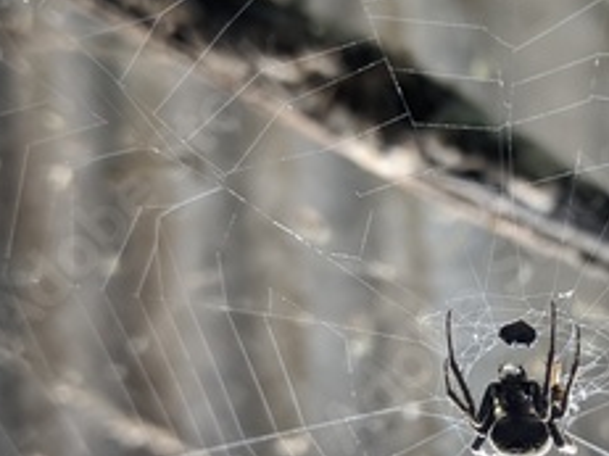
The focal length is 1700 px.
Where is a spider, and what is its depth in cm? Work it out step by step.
Pixel: (518, 404)
Edges: (457, 407), (568, 401)
Apparent span = sqrt((568 - 457)^2 + (407 - 401)^2) = 111 px
Real span: about 1.2 cm
Distance = focal length * real span / apparent span = 1700 * 1.2 / 111 = 18.4 cm
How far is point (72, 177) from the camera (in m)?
0.188
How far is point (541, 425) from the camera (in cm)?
18.4
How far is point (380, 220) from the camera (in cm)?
18.7
